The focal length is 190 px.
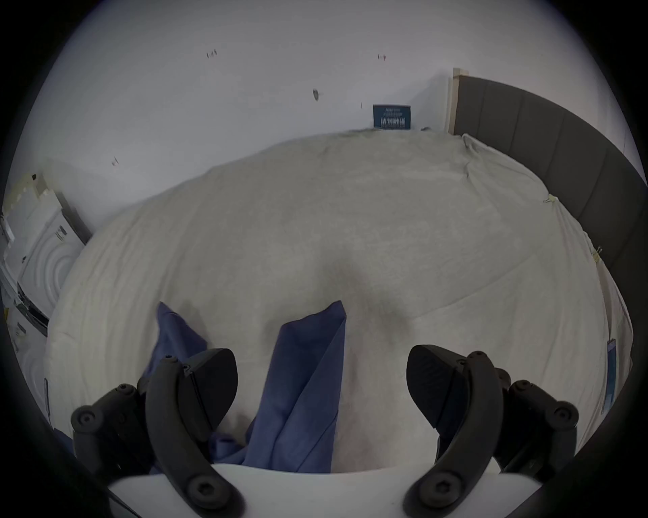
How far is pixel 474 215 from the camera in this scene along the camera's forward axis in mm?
253

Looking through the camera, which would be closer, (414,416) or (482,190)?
(414,416)

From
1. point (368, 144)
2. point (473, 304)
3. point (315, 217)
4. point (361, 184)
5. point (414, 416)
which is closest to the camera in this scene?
point (414, 416)

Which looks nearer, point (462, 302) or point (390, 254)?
point (462, 302)

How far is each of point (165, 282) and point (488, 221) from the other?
21.53 inches

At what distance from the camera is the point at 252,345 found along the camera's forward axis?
177mm

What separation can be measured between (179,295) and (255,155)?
0.551 metres

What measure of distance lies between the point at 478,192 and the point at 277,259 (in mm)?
398

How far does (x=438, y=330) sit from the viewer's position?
163 millimetres

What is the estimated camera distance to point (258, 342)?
7.01 inches

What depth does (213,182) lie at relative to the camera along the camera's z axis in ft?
1.607

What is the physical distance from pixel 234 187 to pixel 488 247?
0.533 m

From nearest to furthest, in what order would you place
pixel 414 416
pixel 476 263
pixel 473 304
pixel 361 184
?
pixel 414 416 < pixel 473 304 < pixel 476 263 < pixel 361 184

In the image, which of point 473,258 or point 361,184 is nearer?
point 473,258

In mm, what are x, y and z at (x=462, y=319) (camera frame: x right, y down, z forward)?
(147, 64, 164)

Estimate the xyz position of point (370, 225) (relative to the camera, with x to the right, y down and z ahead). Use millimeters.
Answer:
(66, -49, 267)

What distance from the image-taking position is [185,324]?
0.168 metres

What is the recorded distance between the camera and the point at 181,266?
0.264 meters

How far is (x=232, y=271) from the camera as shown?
0.243 meters

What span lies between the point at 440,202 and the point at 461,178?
0.430 feet

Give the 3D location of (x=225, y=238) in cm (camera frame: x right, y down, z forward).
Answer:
(-16.4, -3.6, 29.2)

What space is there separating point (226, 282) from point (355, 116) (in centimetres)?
75.7

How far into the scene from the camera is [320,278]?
22.1cm
